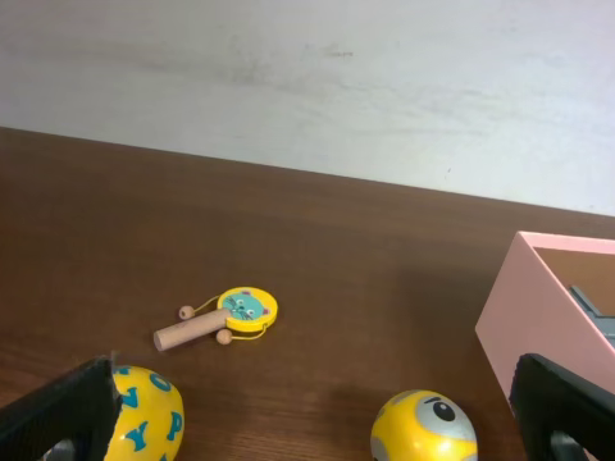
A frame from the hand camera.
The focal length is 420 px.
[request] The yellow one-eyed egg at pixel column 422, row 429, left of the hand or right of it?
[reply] right
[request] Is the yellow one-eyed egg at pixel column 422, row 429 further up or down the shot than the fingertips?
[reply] down
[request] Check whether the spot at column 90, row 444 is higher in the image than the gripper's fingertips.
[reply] no
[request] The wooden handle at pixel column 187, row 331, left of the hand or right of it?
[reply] left
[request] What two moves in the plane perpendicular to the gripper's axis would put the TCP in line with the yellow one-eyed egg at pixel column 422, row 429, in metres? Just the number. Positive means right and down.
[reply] (0.054, 0.115)
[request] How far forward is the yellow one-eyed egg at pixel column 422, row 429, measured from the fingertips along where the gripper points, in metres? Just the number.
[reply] 0.078
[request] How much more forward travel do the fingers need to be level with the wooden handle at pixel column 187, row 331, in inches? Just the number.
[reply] 6.8
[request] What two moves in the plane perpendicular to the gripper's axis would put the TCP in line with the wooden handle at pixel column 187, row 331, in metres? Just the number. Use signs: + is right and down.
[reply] (-0.097, 0.129)
